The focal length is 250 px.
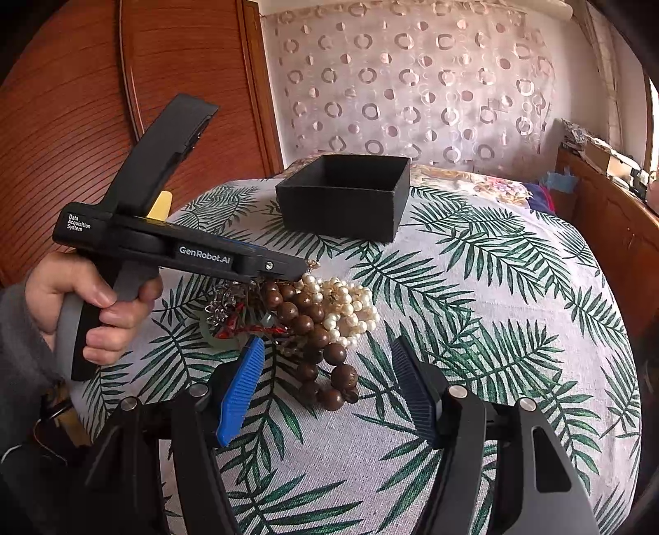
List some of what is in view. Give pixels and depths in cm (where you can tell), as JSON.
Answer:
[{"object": "wooden panel", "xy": [82, 103]}, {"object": "round table", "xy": [514, 288], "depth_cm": 18.1}, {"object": "pearl strand", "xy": [350, 304]}, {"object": "brown bead bracelet", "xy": [334, 353]}, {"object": "open black box", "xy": [346, 193], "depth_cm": 22.7}]

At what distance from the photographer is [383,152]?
1.91 m

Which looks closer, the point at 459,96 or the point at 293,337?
the point at 293,337

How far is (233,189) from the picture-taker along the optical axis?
0.45m

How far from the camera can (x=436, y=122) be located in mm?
1562

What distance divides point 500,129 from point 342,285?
6.803 feet

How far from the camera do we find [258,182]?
0.45 meters

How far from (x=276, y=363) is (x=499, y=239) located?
0.846 feet

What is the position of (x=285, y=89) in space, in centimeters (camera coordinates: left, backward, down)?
(39.0, -178.6, -168.3)

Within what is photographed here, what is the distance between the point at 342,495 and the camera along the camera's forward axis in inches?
3.70

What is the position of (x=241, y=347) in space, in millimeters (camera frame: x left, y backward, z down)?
(64, -173, 51)

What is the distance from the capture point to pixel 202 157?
0.92 m

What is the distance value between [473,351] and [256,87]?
4.879ft

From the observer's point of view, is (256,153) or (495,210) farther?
(256,153)

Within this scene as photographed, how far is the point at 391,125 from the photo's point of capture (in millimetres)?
1726

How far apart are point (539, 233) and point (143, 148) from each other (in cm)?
39.2

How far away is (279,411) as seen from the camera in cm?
13.6

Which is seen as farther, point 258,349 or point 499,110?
point 499,110
